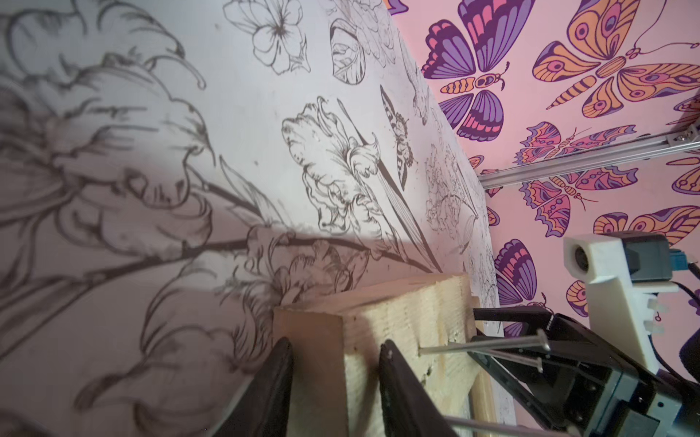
Find: distance between gripper tips and the wood block located at (416, 311).
A) 2.0 in B) 2.9 in
Answer: A) 2.0 in
